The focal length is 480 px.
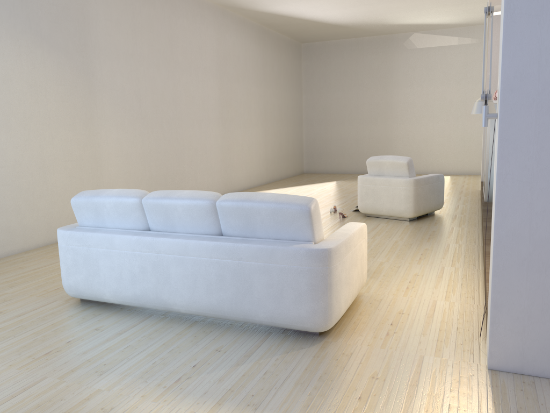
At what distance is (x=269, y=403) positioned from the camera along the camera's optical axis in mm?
2195

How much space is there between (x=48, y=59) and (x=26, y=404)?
437 centimetres

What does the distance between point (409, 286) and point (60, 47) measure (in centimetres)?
475

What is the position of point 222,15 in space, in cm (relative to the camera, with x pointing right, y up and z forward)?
(-101, 363, 906)

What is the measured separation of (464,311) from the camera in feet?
10.6

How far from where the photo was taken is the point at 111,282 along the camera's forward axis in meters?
3.34

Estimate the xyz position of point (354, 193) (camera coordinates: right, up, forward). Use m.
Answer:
(1.53, 0.24, 9.12)

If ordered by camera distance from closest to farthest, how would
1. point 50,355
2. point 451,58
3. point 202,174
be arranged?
1. point 50,355
2. point 202,174
3. point 451,58

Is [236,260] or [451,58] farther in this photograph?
[451,58]

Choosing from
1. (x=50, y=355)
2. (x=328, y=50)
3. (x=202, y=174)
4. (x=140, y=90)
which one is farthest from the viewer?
(x=328, y=50)

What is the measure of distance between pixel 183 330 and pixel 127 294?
55 centimetres

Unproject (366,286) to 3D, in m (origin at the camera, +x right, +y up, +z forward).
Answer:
(0.73, -0.63, 3.78)

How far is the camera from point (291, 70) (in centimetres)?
1251

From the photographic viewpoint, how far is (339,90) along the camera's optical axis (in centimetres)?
1294

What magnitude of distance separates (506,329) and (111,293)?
251 cm

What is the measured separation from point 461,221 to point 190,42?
5232 mm

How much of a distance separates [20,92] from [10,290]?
7.63 feet

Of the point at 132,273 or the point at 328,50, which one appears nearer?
the point at 132,273

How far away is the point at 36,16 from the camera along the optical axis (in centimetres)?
529

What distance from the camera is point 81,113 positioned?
5.94m

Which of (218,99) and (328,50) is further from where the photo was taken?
(328,50)

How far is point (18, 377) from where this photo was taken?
8.21 feet

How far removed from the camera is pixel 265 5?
354 inches
